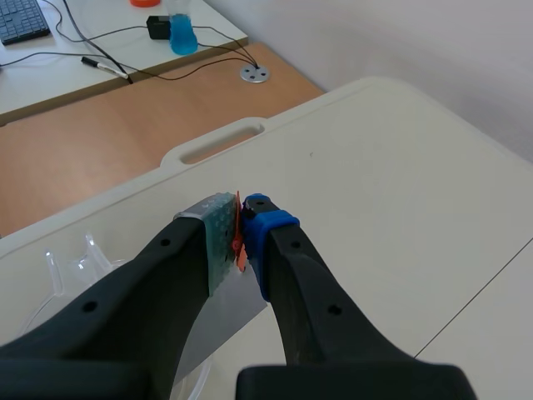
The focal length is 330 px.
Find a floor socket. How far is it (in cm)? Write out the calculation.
Pixel: (254, 74)
Edge pixels: (240, 73), (269, 73)
Size in pixels = 269 − 240 = 29 px
Actual size ≈ 7.1 cm
Depth = focal length × actual size ÷ size in pixels = 330 × 7.1 ÷ 29 = 80.8 cm
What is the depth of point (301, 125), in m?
0.376
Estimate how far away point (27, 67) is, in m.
0.748
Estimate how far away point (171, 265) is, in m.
0.083
